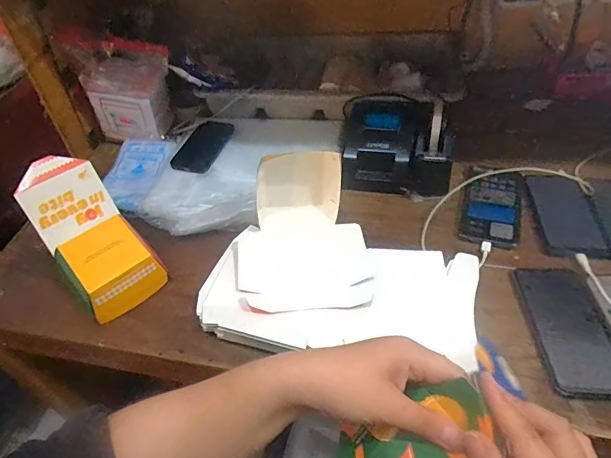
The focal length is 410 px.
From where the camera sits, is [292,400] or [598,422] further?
[598,422]

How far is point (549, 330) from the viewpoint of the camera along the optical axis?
49.5cm

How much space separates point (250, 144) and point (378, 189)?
0.24 m

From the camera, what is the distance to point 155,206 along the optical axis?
25.22 inches

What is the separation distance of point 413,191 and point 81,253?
0.49 metres

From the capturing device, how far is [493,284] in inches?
21.34

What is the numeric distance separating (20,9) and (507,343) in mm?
749

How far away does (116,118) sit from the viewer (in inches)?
28.57

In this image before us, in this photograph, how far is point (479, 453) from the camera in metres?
0.27

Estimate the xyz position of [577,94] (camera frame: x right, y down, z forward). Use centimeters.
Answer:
(51.3, -25.6, 83.2)

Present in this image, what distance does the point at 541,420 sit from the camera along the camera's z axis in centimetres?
27.1

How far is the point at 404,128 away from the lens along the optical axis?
682 millimetres

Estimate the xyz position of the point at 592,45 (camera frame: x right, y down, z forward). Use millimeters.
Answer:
(518, -333, 797)

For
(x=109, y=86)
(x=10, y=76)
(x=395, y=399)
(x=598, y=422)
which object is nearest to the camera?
(x=395, y=399)

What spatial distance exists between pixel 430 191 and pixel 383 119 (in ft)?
0.47

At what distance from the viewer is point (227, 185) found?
2.236ft

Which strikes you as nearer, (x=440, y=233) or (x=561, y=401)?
(x=561, y=401)

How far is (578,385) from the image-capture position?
1.472ft

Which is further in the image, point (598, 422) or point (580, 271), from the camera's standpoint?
point (580, 271)

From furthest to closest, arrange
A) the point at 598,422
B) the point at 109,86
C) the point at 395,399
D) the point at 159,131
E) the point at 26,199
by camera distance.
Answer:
the point at 159,131 → the point at 109,86 → the point at 26,199 → the point at 598,422 → the point at 395,399

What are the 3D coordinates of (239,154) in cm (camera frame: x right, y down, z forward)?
(-11.9, -13.4, 73.0)

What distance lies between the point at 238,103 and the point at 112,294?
16.58 inches

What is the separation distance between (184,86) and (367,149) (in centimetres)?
34.5
